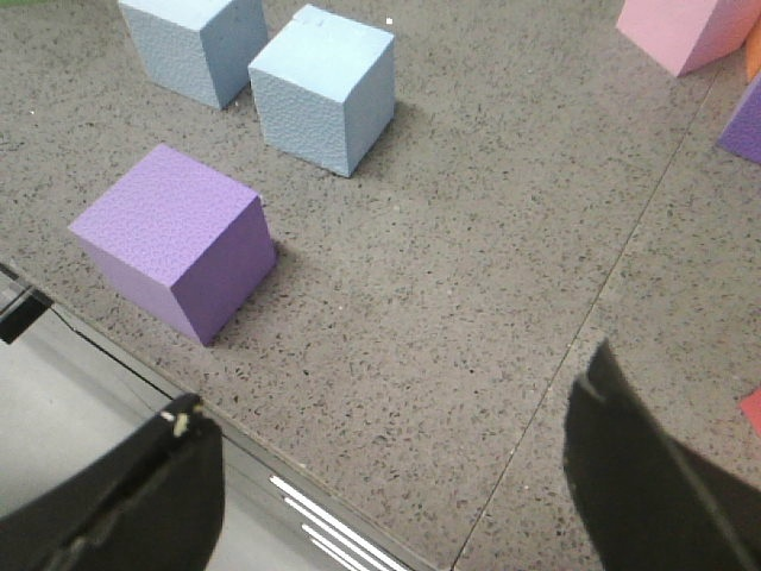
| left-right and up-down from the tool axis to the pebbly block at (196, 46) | 10.9 cm to the left, then 7.3 cm up |
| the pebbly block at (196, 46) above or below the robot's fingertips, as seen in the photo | above |
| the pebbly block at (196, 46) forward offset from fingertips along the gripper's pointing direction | 26.6 cm |
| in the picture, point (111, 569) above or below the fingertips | below |
